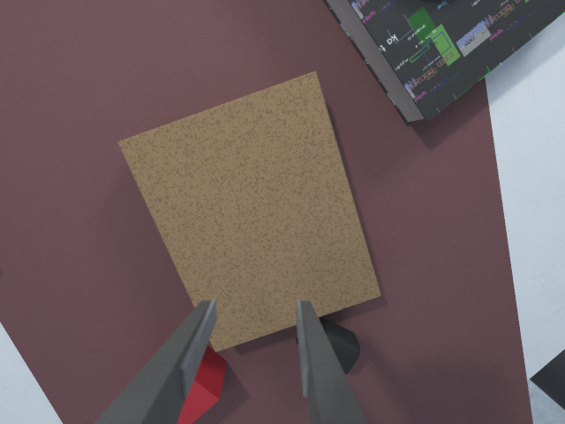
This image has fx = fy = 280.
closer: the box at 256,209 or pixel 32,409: the box at 256,209
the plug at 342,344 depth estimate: 0.209 meters
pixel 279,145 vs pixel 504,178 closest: pixel 279,145
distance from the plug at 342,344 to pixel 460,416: 0.166 meters
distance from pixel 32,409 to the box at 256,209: 0.268 meters
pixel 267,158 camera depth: 0.176 meters
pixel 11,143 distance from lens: 0.194 meters
